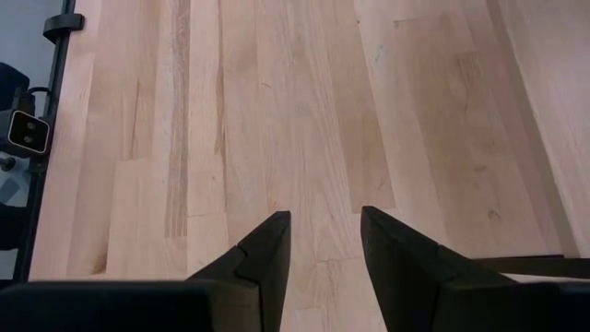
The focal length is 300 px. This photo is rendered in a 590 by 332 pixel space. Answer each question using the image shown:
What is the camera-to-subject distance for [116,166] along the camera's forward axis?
372 millimetres

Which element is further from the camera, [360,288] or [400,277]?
[360,288]

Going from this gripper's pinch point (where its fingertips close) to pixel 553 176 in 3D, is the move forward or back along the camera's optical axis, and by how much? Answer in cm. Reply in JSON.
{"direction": "forward", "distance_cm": 7.2}

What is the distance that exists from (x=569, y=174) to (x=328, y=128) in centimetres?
22.8

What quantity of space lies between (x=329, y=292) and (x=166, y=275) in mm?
178

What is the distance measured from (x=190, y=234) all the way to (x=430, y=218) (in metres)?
0.265

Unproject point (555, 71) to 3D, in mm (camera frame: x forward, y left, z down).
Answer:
(200, -176, -66)

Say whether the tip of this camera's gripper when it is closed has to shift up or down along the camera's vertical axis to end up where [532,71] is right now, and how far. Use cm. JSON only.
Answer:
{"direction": "up", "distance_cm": 8.5}

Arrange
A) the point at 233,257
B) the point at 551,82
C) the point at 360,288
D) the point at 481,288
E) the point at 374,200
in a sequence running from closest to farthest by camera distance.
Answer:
the point at 481,288, the point at 233,257, the point at 551,82, the point at 360,288, the point at 374,200

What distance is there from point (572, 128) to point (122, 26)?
536 mm

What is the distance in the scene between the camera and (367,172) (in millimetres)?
343

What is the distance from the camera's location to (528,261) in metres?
0.286

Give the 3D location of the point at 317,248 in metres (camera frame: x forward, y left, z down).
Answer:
(0.322, -0.024, 0.086)

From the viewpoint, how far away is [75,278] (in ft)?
1.095

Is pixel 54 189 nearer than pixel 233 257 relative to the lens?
No

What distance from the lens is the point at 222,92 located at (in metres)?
0.391

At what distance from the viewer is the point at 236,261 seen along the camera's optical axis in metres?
0.065

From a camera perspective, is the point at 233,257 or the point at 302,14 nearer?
the point at 233,257

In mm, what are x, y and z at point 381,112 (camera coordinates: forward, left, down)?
(364, -105, -69)

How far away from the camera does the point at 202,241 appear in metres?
0.334

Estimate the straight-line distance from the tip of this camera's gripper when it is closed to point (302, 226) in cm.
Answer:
22.5

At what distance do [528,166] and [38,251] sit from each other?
569mm

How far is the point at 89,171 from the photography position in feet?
1.222

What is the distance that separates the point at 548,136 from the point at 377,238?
0.570 ft

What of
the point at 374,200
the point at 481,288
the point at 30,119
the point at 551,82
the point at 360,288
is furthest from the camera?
the point at 30,119

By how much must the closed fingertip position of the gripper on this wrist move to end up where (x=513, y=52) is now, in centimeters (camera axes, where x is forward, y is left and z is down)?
(10.0, -14.3, -10.1)

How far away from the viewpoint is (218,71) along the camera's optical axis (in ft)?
1.318
